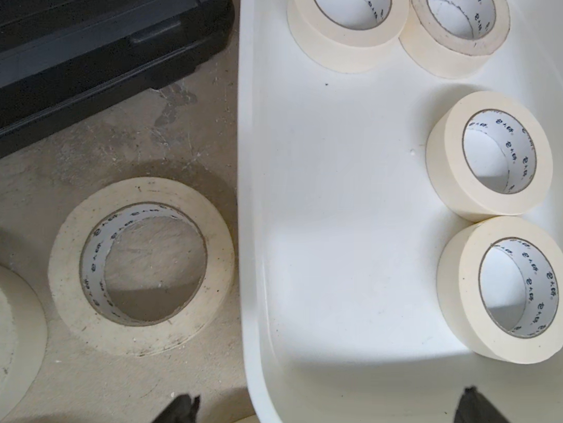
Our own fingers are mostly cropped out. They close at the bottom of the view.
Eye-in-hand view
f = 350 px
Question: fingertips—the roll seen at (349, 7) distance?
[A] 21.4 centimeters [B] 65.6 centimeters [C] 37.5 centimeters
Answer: C

